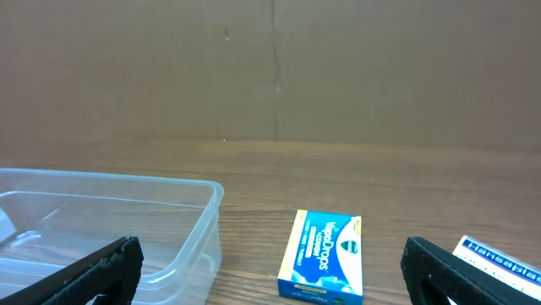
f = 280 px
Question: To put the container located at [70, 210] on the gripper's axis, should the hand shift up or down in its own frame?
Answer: It's down.

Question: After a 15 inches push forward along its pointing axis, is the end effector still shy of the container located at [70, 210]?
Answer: no

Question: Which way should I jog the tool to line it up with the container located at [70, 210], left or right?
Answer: It's left for the container located at [70, 210].

